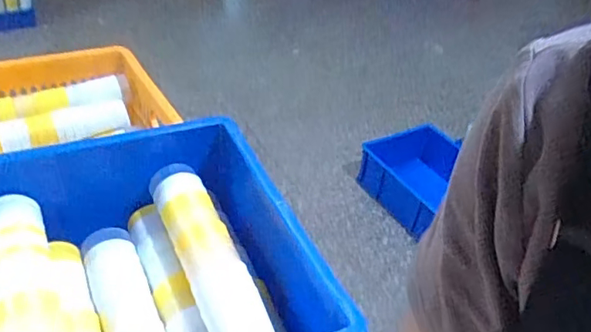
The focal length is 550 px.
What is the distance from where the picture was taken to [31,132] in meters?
0.930

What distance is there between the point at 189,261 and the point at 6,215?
0.215 metres

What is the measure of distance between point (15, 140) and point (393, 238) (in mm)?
1185

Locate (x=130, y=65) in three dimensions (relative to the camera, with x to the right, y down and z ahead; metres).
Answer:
(-0.320, -0.193, 1.043)

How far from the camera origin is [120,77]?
1.052m

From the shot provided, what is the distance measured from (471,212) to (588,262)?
0.054 m

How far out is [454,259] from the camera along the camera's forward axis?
268 mm

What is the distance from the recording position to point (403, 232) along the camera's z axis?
1764 millimetres

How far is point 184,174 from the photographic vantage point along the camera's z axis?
65.6cm

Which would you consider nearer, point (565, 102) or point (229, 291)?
point (565, 102)

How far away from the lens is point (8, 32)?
229.0 centimetres

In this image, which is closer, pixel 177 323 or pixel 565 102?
pixel 565 102

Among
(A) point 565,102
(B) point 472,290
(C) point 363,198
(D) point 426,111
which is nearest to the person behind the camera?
(A) point 565,102

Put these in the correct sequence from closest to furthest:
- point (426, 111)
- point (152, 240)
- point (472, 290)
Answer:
point (472, 290) < point (152, 240) < point (426, 111)

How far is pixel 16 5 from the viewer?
2181mm

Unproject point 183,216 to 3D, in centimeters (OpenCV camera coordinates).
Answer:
(-12.5, 5.6, 60.0)

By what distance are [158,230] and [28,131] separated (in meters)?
0.437

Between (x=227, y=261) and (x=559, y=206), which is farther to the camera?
(x=227, y=261)

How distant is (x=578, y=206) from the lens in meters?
0.218

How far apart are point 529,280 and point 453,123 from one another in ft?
6.405

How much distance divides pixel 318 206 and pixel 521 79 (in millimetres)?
1621

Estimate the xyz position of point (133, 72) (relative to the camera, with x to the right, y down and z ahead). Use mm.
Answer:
(-315, -182, 1048)

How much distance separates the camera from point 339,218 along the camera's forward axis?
1804mm
